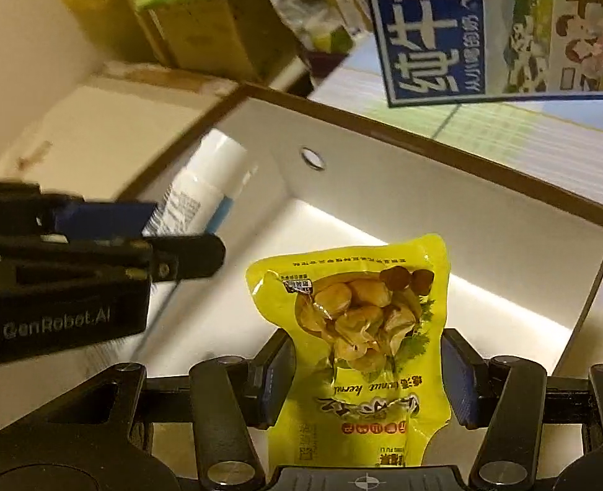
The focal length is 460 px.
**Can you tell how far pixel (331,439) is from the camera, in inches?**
Around 5.2 in.

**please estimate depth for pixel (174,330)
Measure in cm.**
Pixel (174,330) sits about 33.4 cm away.

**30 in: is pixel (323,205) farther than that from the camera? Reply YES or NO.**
NO

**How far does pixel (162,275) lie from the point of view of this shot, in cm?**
Maybe 16.2 cm.

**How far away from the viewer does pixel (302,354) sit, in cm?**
Depth: 14.1 cm.

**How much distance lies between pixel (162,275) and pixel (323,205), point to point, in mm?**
roughly 204 mm

